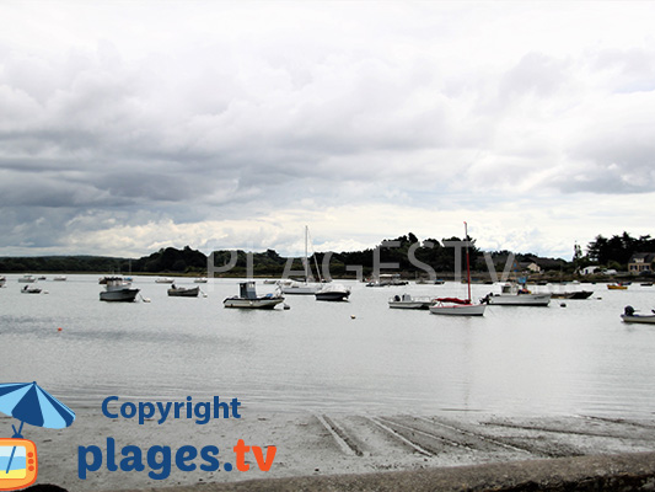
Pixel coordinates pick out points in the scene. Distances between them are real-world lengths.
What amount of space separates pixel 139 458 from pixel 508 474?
29.7 ft

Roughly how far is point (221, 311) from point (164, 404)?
54351 millimetres

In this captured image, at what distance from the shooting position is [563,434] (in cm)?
1261

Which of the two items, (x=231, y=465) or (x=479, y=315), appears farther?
(x=479, y=315)

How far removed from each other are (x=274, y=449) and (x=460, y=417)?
5.33 m

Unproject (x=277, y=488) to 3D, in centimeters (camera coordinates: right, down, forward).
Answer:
(-31, 151, 369)

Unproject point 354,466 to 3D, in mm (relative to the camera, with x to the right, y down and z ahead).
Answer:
(462, 3766, 10132)

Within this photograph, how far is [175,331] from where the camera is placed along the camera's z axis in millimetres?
45675

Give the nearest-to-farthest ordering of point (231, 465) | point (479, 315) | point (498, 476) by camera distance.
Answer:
point (498, 476), point (231, 465), point (479, 315)

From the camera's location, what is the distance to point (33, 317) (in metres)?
58.6

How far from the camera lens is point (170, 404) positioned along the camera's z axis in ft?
56.1

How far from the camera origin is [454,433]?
12713 millimetres

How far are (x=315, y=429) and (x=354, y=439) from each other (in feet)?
4.51

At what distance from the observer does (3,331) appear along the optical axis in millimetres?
43407

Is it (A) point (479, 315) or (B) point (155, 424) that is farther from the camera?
(A) point (479, 315)

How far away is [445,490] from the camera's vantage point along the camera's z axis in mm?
3741

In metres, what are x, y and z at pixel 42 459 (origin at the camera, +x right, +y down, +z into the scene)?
(-5.28, 3.95, 11.12)

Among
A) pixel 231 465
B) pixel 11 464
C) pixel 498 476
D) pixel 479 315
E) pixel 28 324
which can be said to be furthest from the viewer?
pixel 479 315

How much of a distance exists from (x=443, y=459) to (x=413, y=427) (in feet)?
9.21

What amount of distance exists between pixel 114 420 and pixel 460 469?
39.8 feet

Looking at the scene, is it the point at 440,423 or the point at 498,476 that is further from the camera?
the point at 440,423

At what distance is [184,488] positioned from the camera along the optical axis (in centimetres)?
374

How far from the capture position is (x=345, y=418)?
1450cm
